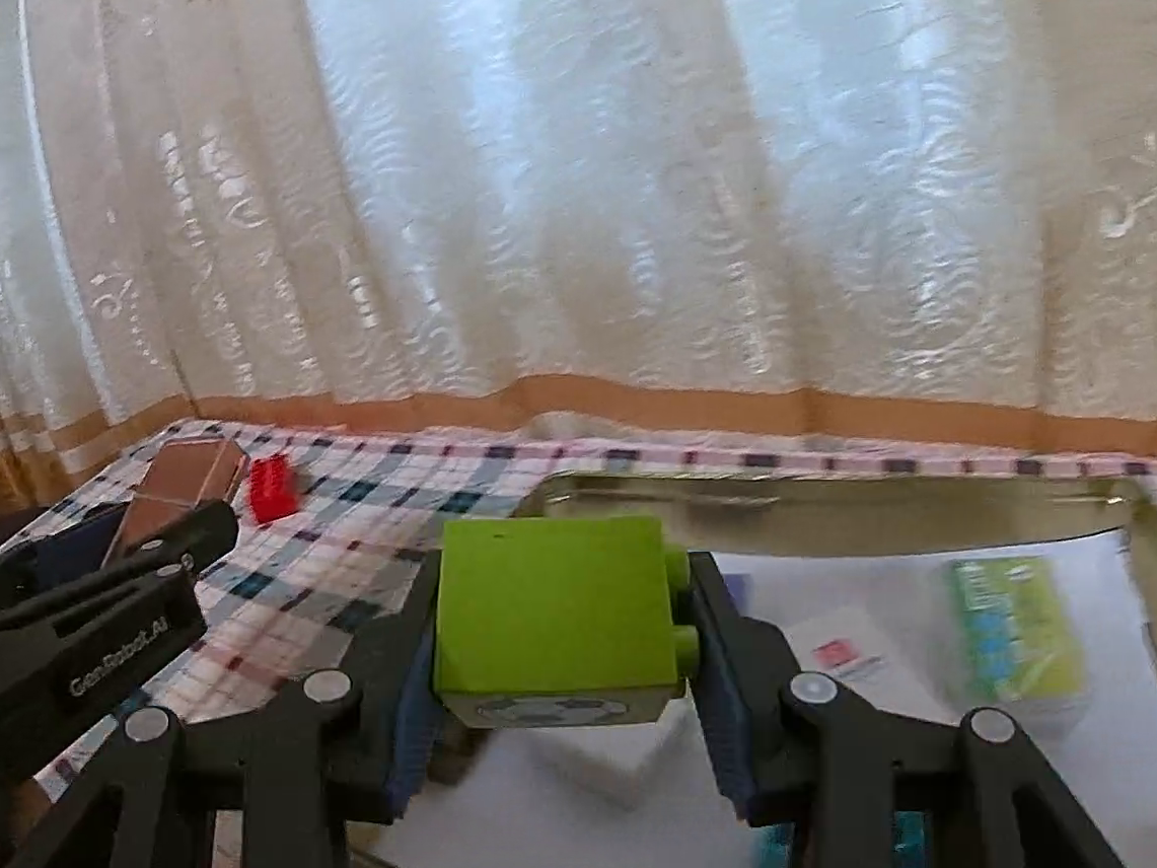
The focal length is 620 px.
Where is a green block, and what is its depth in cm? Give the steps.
Location: (555, 626)
Endpoints: (436, 623), (674, 621)
Span in the image = √((674 - 436)² + (623 - 621)²) = 238 px
Actual span ≈ 3.8 cm
Depth = focal length · actual span / span in the image = 620 · 3.8 / 238 = 9.9 cm
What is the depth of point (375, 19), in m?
0.328
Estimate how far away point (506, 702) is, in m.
0.090
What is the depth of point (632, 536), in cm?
10.3
